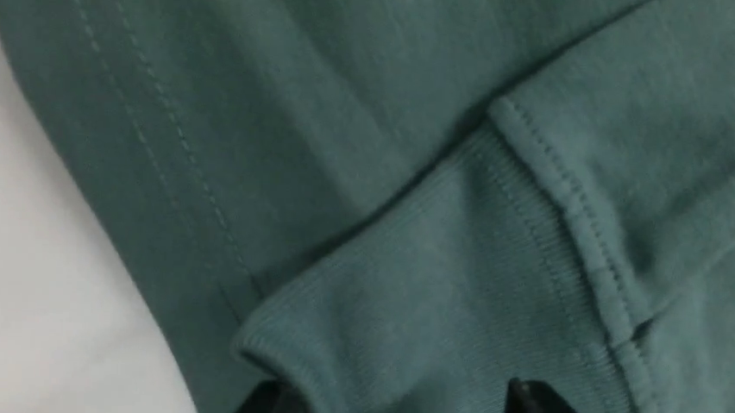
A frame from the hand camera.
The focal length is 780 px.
the point at (x=374, y=160) / the point at (x=625, y=222) distance (cm) = 3.8
estimated depth of the point at (x=374, y=160) (cm) = 11.5
measured depth of the point at (x=392, y=331) (cm) = 12.1
the point at (x=617, y=324) depth estimate (cm) = 11.6
range to the point at (x=378, y=355) (cm) = 12.2
camera depth of the point at (x=168, y=272) (cm) = 12.4
measured depth of the point at (x=625, y=222) (cm) = 11.4
